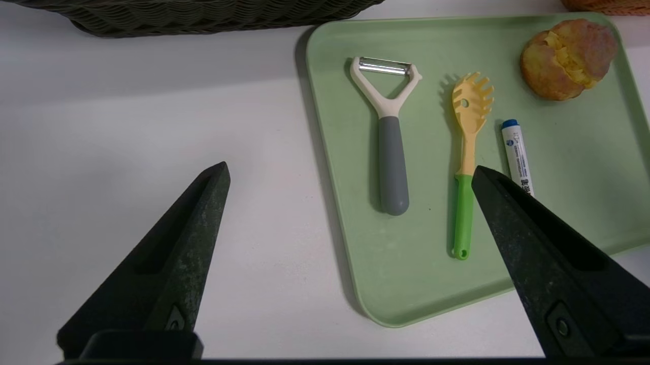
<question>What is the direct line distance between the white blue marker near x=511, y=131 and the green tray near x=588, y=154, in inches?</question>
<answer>4.6</answer>
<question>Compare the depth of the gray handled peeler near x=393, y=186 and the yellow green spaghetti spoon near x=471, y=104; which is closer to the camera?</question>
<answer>gray handled peeler</answer>
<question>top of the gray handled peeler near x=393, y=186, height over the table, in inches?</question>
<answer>0.9</answer>
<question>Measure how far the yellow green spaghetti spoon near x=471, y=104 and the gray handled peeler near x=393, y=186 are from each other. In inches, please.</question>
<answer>4.9</answer>
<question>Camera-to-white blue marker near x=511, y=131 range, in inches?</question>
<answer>12.4</answer>
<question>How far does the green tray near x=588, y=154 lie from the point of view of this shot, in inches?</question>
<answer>14.0</answer>
